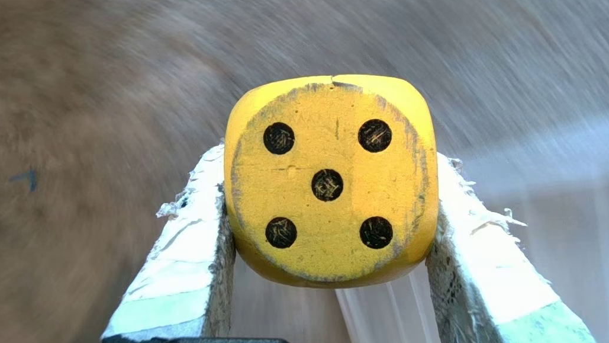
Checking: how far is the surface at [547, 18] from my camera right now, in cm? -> About 17.6 cm.
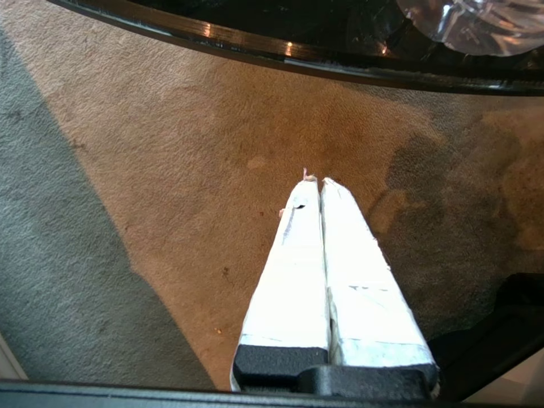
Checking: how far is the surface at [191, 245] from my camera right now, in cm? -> About 56.9 cm.
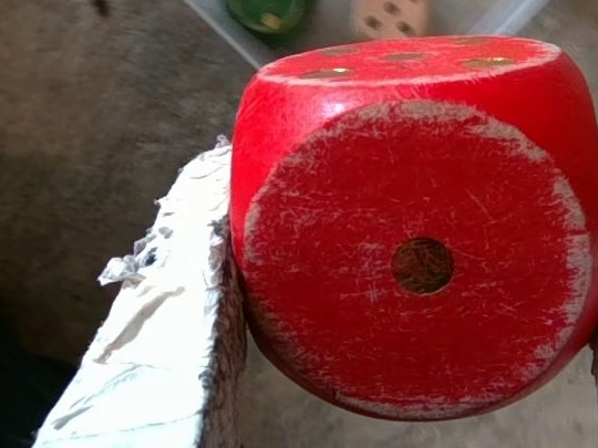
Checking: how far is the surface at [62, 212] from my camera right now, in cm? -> About 56.5 cm.
